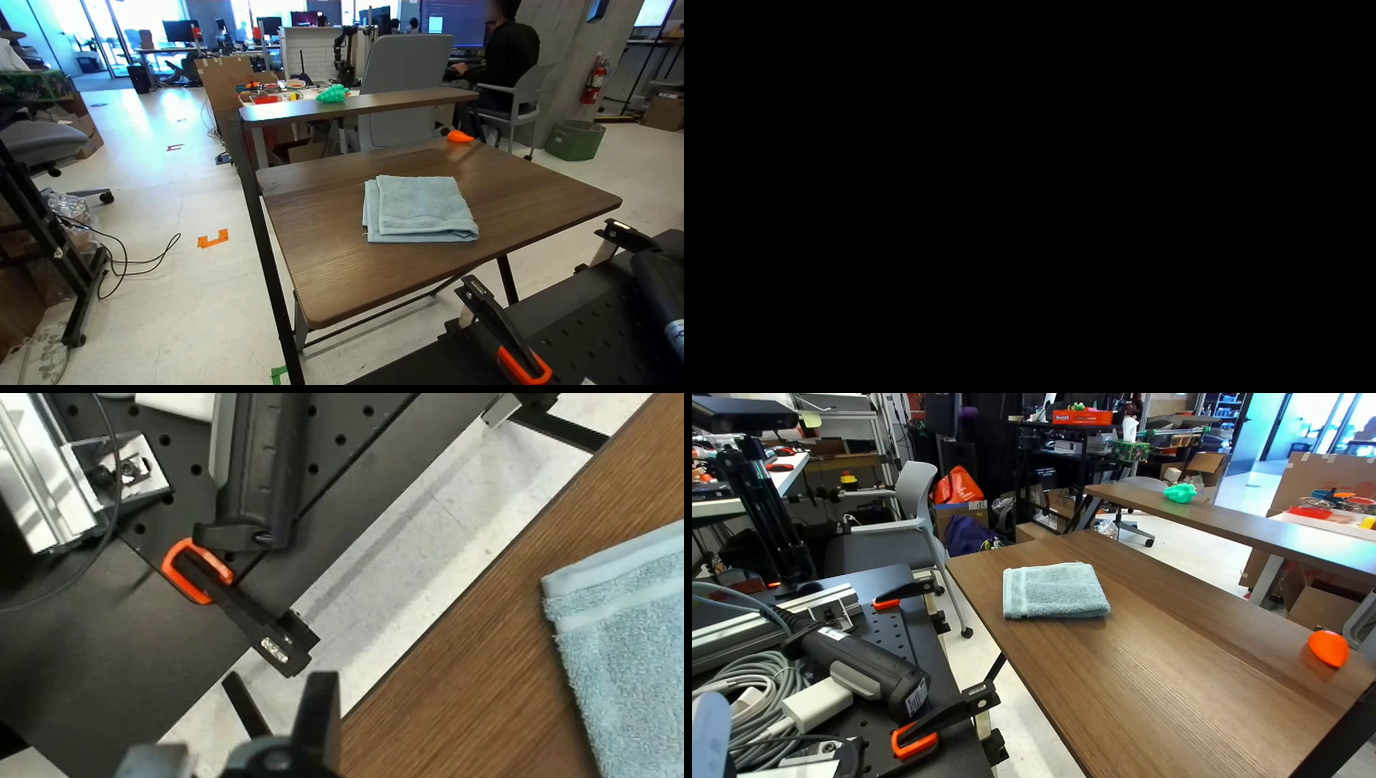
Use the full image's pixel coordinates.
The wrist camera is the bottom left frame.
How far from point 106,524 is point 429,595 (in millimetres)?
824

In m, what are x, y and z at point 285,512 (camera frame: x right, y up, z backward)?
(-0.033, 0.042, -0.392)

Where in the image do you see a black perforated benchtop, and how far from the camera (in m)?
(411, 416), 0.433 m

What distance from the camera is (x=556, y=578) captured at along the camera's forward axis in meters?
0.431

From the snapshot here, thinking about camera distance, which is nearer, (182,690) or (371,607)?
(182,690)

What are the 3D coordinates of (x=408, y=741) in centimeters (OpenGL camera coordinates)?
(4.7, -11.0, -45.2)

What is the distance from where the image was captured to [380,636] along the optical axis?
118.0cm

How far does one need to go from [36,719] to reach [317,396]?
277 mm

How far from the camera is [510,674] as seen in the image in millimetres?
449

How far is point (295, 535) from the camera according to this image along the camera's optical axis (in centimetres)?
43.6

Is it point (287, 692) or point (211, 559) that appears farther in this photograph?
point (287, 692)

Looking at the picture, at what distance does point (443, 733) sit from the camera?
0.451m

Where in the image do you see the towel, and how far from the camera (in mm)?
(668, 673), 433 mm

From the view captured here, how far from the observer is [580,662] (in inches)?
17.04

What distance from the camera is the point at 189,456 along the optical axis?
1.396 feet

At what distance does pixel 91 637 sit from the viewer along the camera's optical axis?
0.441 meters

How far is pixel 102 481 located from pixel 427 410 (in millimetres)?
206

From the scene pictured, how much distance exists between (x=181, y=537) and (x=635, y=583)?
0.303 metres
